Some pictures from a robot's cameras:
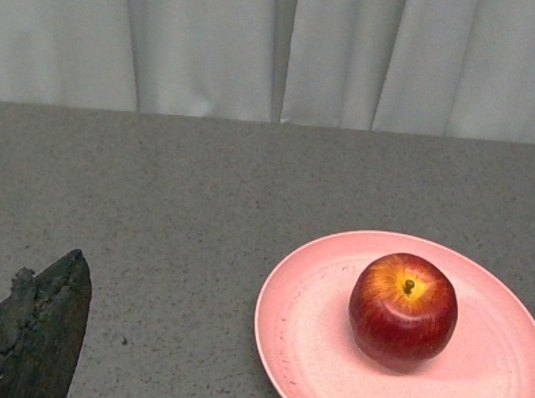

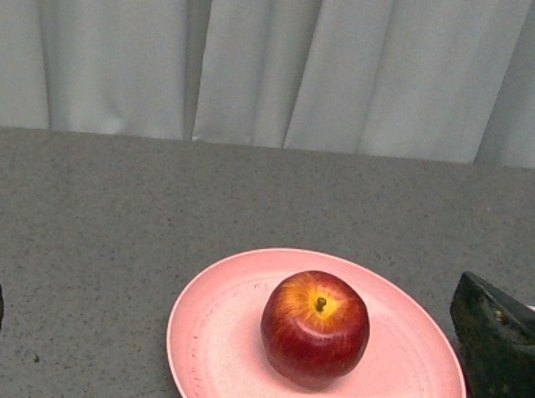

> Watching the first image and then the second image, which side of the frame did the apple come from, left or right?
right
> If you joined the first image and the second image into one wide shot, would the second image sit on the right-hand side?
yes
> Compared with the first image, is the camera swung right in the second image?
yes
